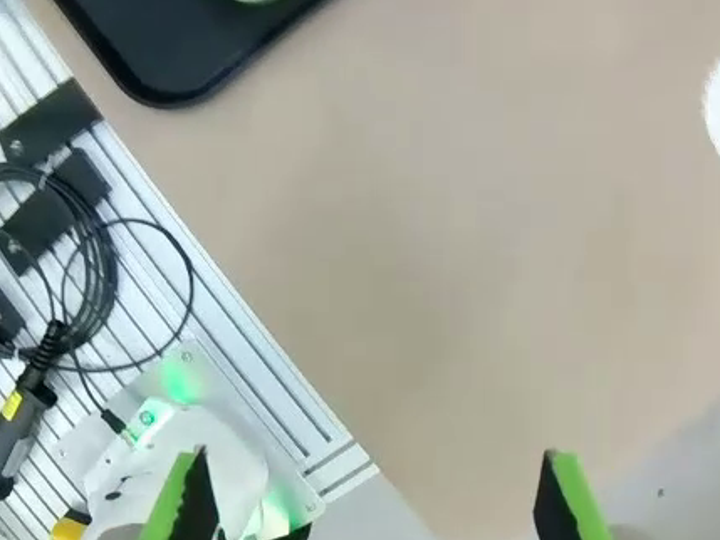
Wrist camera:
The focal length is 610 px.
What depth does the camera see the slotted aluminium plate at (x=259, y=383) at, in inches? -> I'd estimate 23.8 inches.
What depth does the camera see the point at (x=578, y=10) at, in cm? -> Its depth is about 40.7 centimeters.
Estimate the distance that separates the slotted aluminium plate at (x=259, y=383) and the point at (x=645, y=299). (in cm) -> Looks like 38.0 centimeters.
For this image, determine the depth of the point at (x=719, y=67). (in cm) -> Approximately 40.7 centimeters.
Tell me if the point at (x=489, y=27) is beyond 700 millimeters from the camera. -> No.
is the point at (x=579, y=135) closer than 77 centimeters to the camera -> Yes.
